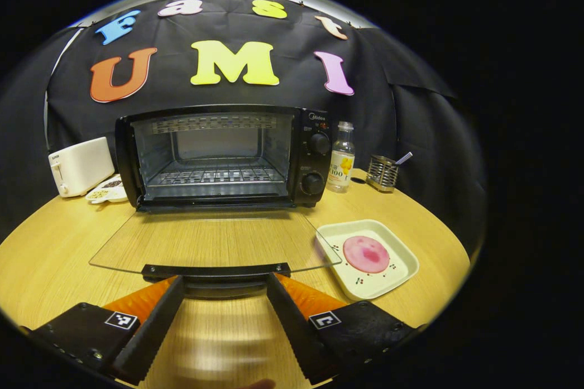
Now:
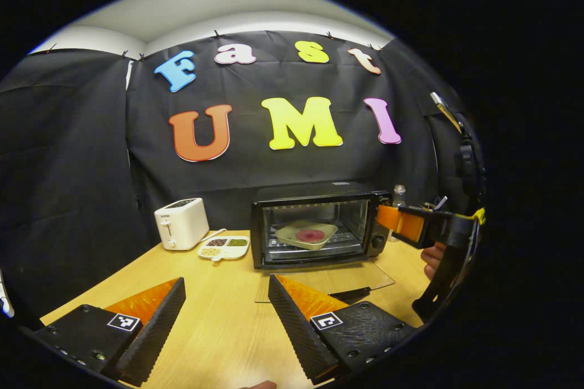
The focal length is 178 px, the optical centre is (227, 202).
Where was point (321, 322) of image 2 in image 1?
on the gripper
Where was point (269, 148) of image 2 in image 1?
[189, 84]
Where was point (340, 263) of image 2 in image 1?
[255, 209]
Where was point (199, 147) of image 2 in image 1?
[113, 88]
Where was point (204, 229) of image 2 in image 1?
[106, 172]
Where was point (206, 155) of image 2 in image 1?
[119, 94]
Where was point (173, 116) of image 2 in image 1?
[96, 64]
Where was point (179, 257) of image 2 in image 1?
[72, 204]
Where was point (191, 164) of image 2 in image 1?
[103, 105]
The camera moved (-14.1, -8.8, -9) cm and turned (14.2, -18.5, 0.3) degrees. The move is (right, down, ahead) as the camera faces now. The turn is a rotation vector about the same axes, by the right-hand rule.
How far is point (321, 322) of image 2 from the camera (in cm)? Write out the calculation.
Same point in image 1: it moves with the camera, so can't triangulate
Depth ≈ 5.9 cm
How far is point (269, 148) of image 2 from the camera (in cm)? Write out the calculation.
Same point in image 1: (189, 84)
Lens distortion: too large to triangulate
Depth ≈ 73.9 cm
